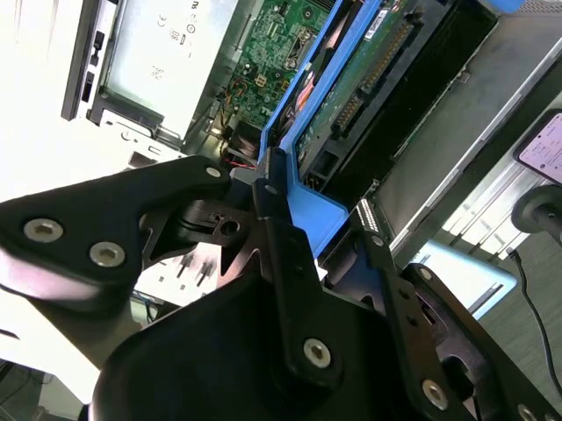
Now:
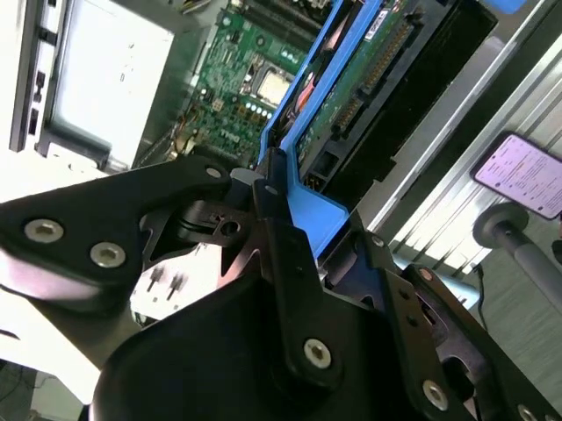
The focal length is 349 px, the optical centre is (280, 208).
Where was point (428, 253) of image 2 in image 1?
[464, 237]
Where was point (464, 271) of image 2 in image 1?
[500, 256]
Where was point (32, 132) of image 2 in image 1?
[86, 99]
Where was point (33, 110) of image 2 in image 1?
[89, 74]
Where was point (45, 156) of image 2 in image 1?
[97, 124]
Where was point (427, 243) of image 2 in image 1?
[463, 228]
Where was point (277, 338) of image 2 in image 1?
on the gripper
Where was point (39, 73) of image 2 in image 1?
[97, 33]
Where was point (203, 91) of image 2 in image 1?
[247, 66]
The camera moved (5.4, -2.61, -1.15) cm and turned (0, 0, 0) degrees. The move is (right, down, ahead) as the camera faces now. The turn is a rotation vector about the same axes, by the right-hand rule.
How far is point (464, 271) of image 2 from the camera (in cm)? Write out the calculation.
Same point in image 1: (500, 256)
Lens distortion: small
Corrected for the turn = (500, 256) rotated by (0, 0, 0) degrees = (500, 256)
Shift in x = 500 - 464 = 36 px
Pixels from centre = 500 - 280 = 220 px
Depth = (focal length · move right - pixels from centre · move ahead) / shift = (349 · 5.4 - 220 · (-1.15)) / 36 = (1884.6 - (-253)) / 36 = 2137.6 / 36 = 59.4 cm
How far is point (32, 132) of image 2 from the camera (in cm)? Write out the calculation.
Same point in image 1: (86, 99)
Lens distortion: small
Corrected for the turn = (86, 99) rotated by (0, 0, 0) degrees = (86, 99)
Shift in x = 86 - 32 = 54 px
Pixels from centre = 86 - 280 = -194 px
Depth = (focal length · move right - pixels from centre · move ahead) / shift = (349 · 5.4 - (-194) · (-1.15)) / 54 = (1884.6 - 223.1) / 54 = 1661.5 / 54 = 30.8 cm
